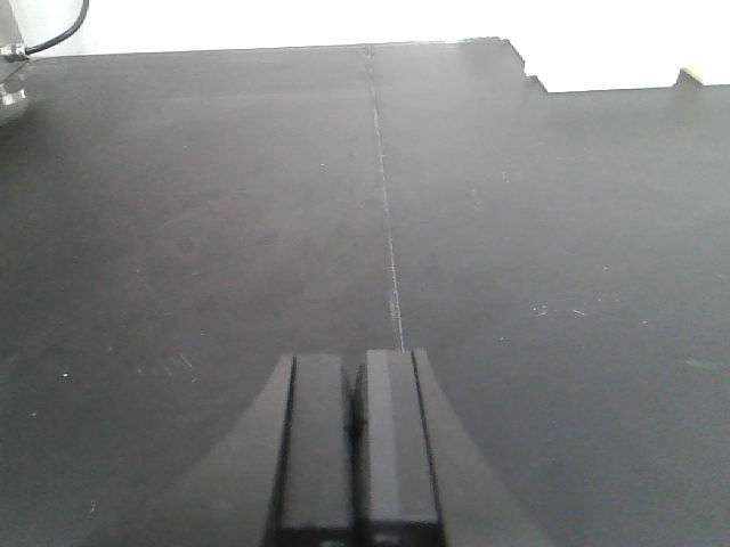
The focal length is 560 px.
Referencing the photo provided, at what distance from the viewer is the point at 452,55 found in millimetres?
698

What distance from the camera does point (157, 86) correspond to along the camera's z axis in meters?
0.655

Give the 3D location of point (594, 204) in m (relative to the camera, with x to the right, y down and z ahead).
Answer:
(0.177, -0.033, 0.415)

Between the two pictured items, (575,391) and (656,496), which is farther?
(575,391)

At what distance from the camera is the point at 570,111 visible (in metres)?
0.550

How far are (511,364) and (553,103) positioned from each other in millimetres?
359

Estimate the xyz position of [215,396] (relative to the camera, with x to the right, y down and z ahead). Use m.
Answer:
(-0.071, 0.075, 0.291)

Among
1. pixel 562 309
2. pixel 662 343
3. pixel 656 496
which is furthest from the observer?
pixel 562 309

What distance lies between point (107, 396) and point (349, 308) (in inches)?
5.46

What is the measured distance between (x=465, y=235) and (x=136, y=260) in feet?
0.747

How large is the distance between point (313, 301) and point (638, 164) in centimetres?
29.8

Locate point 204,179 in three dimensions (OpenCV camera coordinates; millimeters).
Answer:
(-124, -59, 472)

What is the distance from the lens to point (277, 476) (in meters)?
0.077

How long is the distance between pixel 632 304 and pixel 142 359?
0.281m

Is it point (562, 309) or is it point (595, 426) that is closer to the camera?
point (595, 426)

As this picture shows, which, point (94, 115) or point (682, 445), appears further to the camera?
point (94, 115)

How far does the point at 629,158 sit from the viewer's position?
1.534ft

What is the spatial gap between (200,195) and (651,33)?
17.66 inches

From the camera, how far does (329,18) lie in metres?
0.743

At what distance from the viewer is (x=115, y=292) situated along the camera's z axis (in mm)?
360

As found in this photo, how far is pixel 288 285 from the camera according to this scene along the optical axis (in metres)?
0.358

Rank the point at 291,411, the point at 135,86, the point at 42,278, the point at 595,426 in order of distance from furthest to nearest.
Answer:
the point at 135,86
the point at 42,278
the point at 595,426
the point at 291,411

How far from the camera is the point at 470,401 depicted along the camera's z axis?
0.280 m
